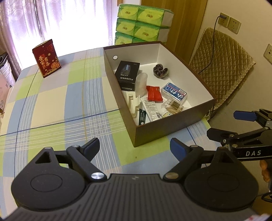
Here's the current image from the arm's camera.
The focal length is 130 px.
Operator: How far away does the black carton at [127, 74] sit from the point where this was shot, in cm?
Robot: 43.2 centimetres
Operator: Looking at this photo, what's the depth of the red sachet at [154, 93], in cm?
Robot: 41.5 centimetres
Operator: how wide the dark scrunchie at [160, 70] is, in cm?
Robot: 6.2 centimetres
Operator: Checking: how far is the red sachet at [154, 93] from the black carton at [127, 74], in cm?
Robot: 11.3 centimetres
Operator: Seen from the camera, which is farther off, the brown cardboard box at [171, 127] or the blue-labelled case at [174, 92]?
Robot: The blue-labelled case
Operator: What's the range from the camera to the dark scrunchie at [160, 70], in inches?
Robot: 19.7 inches
